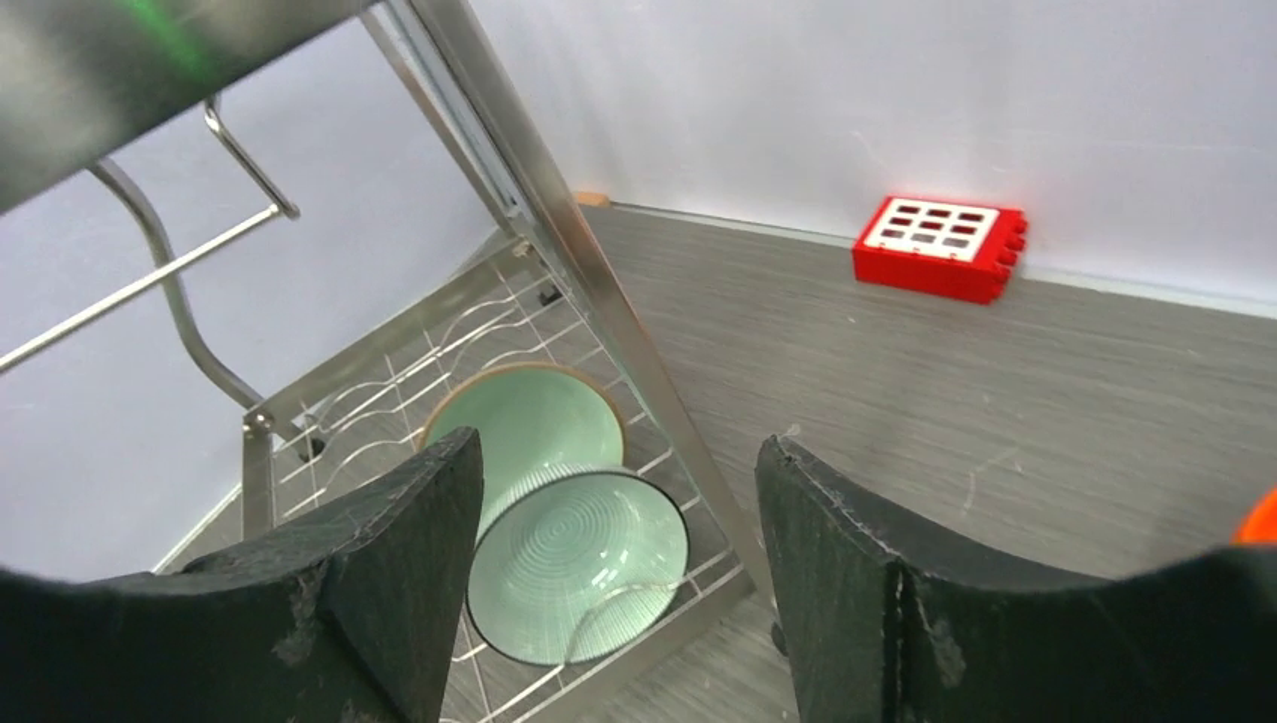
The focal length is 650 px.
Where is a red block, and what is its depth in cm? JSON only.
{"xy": [941, 249], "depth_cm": 44.3}
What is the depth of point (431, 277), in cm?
78.6
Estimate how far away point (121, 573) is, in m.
0.62
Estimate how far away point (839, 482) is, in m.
0.11
